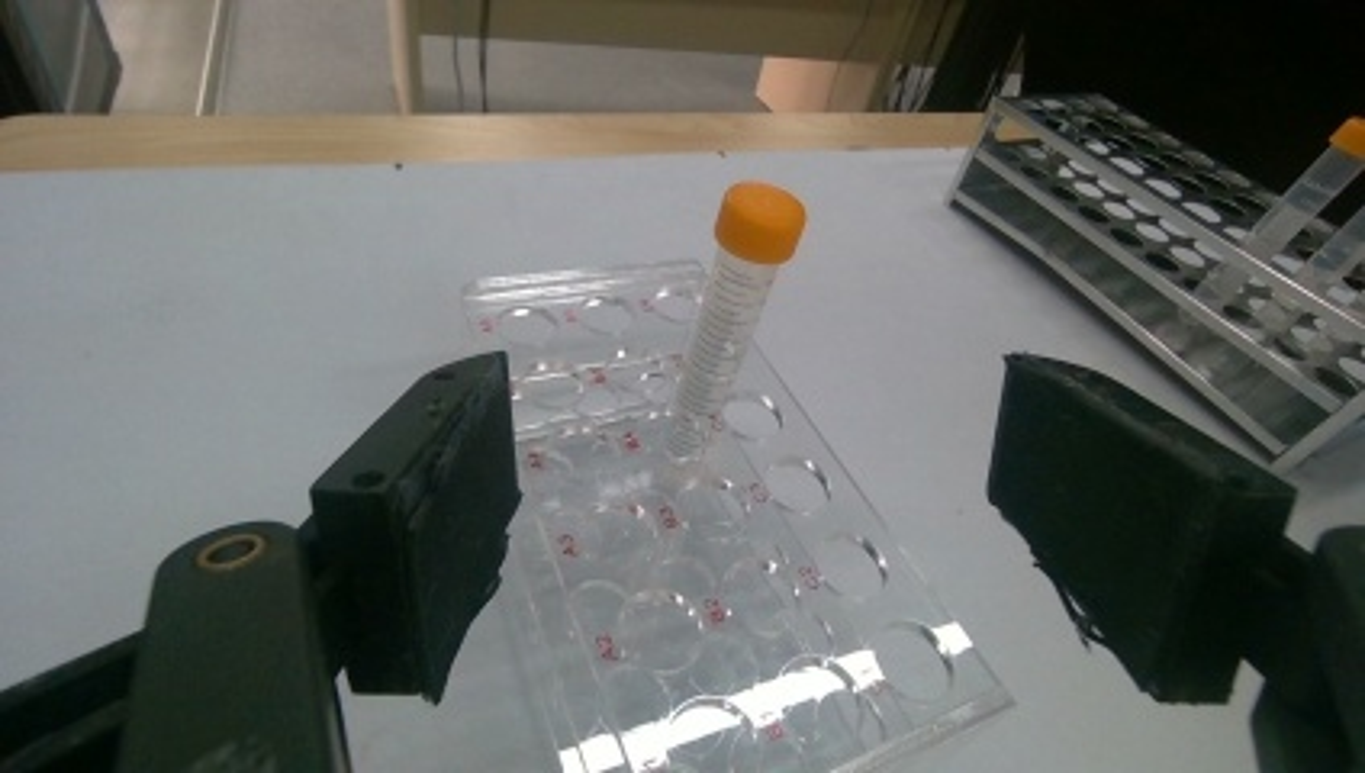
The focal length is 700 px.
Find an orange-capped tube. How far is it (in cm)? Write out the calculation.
Pixel: (761, 220)
Edge pixels: (693, 460), (771, 184)
Size in pixels = √((771 - 693)² + (460 - 184)²) = 287 px
Real size ≈ 7.1 cm
Distance from the camera = focal length × real size / size in pixels = 700 × 7.1 / 287 = 17.3 cm
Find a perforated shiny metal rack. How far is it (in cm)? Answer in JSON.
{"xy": [1112, 201], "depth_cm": 40.2}
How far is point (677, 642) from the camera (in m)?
0.141
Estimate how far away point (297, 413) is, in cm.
24.7
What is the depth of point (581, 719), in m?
0.128
